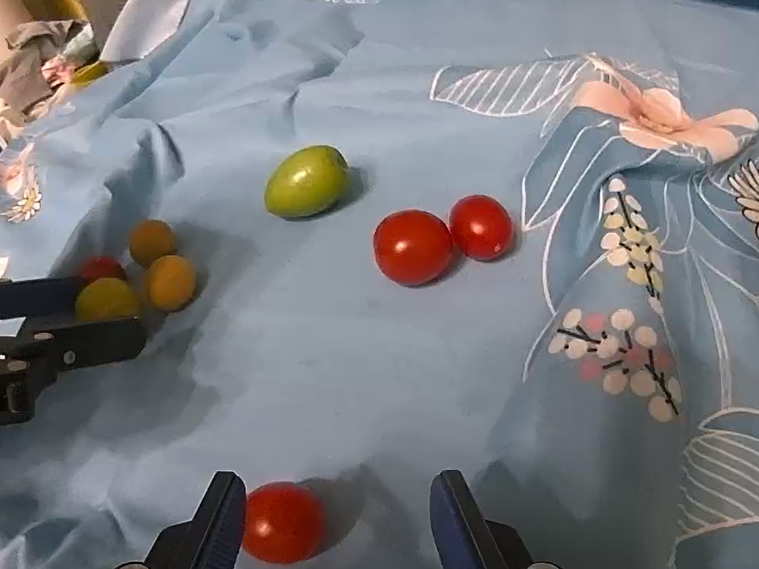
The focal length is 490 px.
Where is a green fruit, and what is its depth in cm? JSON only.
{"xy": [311, 180], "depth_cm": 22.0}
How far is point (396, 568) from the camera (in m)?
0.134
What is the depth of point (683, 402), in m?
0.114
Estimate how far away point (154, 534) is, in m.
0.166
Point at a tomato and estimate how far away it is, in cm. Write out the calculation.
Pixel: (412, 244)
Edges: (373, 248), (454, 248)
Size in pixels = 454 - 373 = 81 px
Physical size ~ 3.2 cm
Distance = focal length * physical size / size in pixels = 490 * 3.2 / 81 = 19.4 cm
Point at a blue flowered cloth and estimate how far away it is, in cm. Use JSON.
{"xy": [615, 383], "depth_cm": 12.2}
